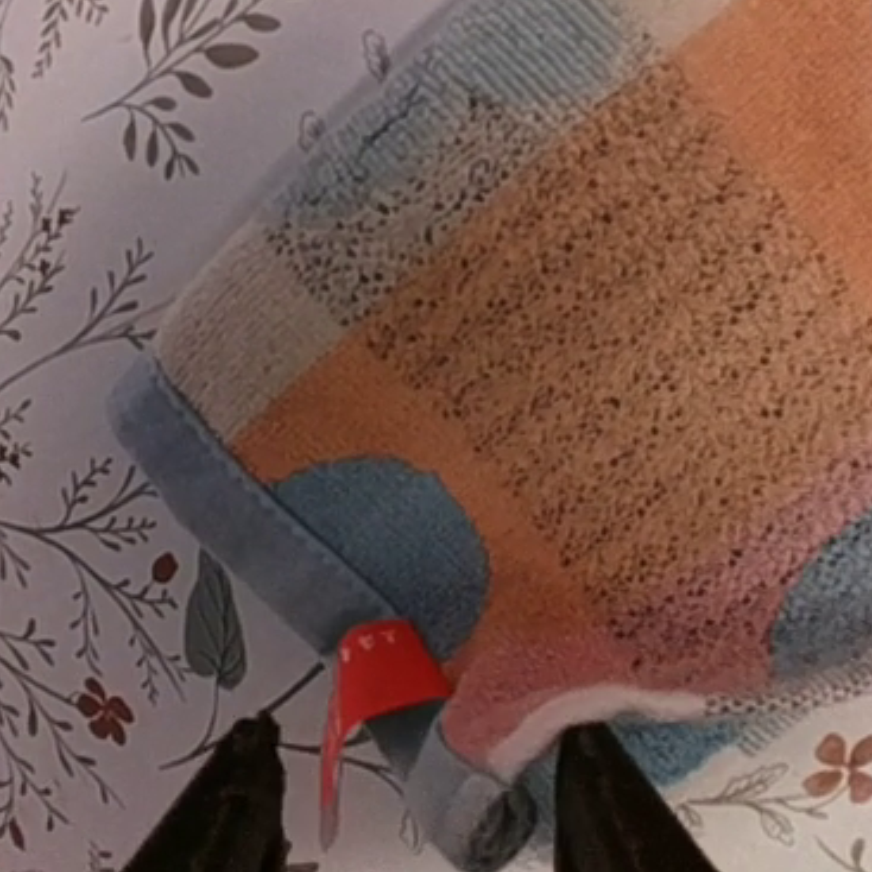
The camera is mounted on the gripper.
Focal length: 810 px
in the image, relative to the towel seen at (704,348), is the red tag left or right?
A: right
B: left
B
In the image, to move the red tag to the towel seen at (704,348), is the direction down or up?
A: down
B: up
B
